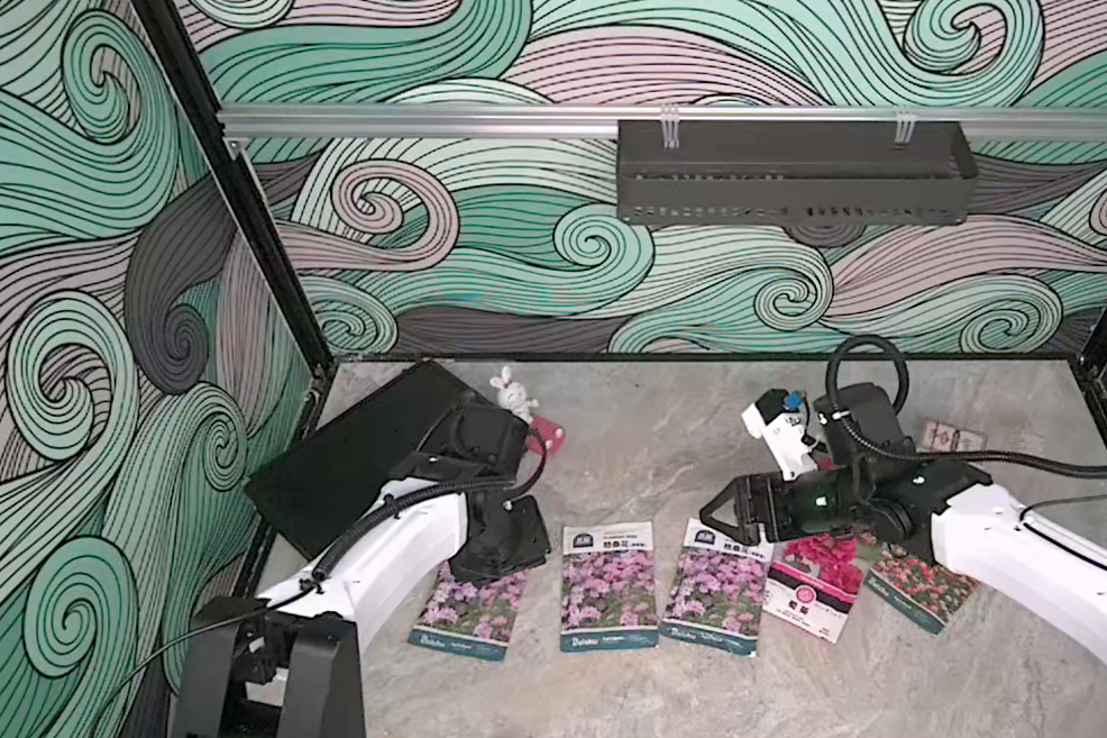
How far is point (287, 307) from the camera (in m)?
1.174
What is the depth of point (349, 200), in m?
1.071
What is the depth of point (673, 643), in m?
0.936
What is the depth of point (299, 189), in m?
1.062
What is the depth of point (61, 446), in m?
0.751
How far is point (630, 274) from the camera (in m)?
1.169
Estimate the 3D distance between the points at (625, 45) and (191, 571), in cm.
78.5
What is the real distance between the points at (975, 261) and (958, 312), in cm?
9.6
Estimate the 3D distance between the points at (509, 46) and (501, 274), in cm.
33.4
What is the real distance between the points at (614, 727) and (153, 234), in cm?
73.2
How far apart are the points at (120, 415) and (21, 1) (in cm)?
37.8
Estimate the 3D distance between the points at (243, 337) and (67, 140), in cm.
35.3
